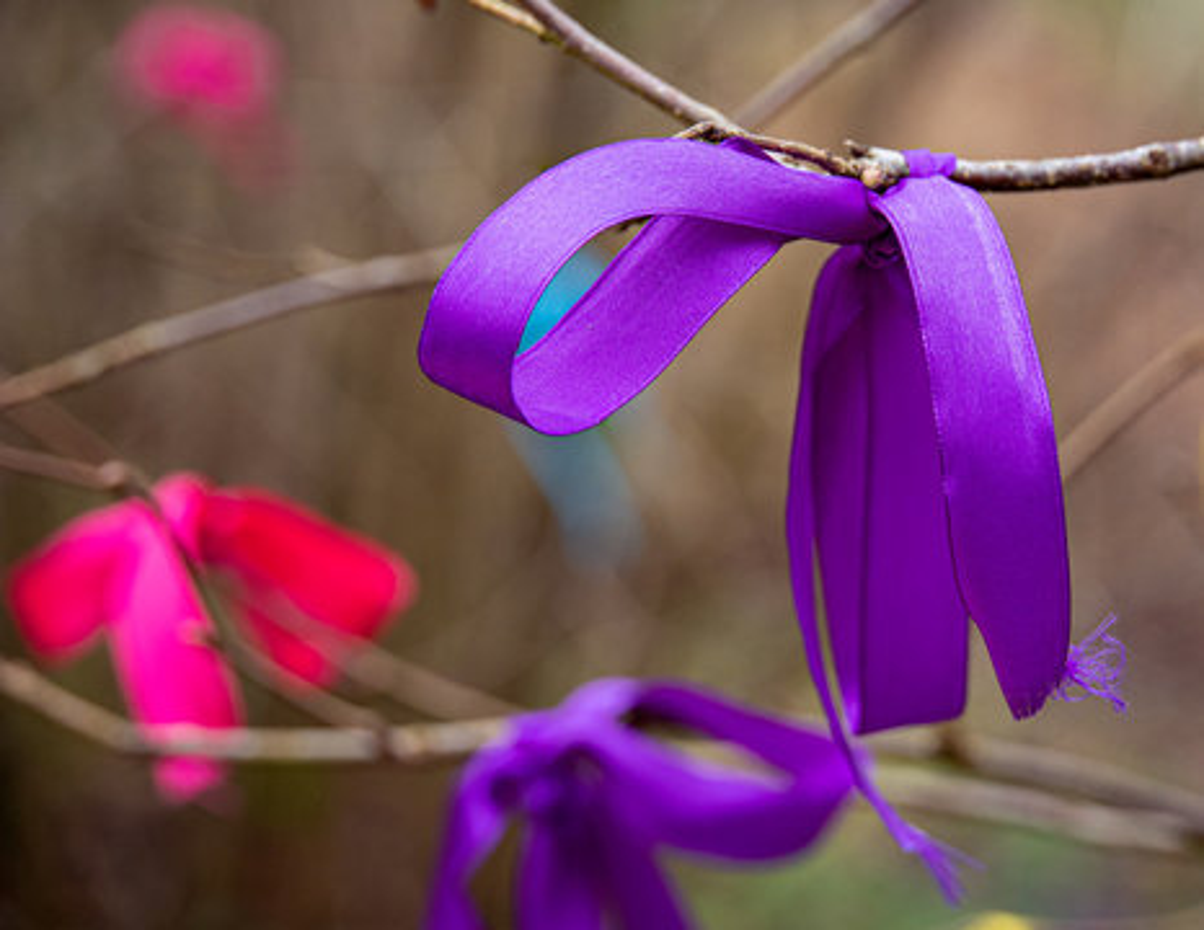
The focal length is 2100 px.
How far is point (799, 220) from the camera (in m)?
0.363
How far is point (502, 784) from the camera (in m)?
0.575
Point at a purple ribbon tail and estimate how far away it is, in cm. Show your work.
Location: (802, 564)
Endpoints: (828, 264), (952, 900)
Size in the image = √((952 - 828)² + (900 - 264)²) = 648 px
Real size ≈ 12.3 cm
Distance from the camera = focal length · real size / size in the image = 2100 · 12.3 / 648 = 39.9 cm
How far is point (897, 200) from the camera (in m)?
0.363
